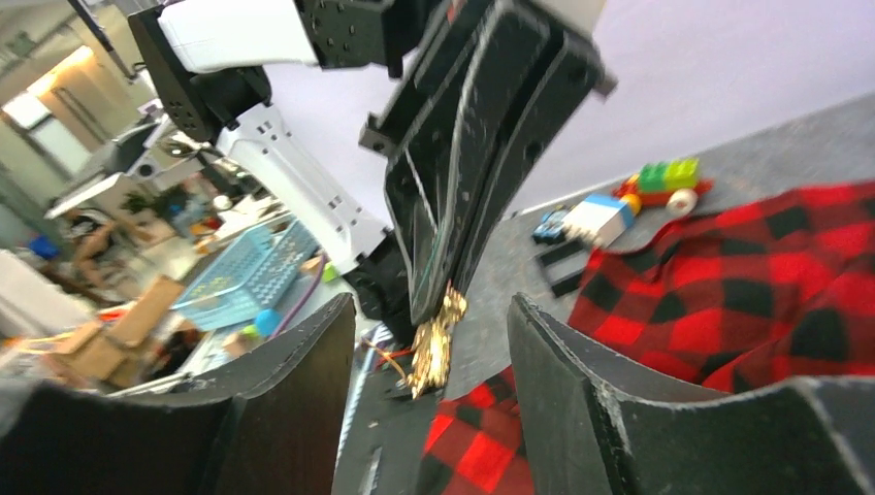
What's the lateral misalignment of the garment near 737,306 relative to the jaws? Use centimeters. Roughly is fine. Leave out the unit. Use signs: + is right. 25
How far is the garment near 737,306 in front of your fingers, counting only the gripper's forward direction? Use centimeters. Roughly is fine. Leave out the unit. 11
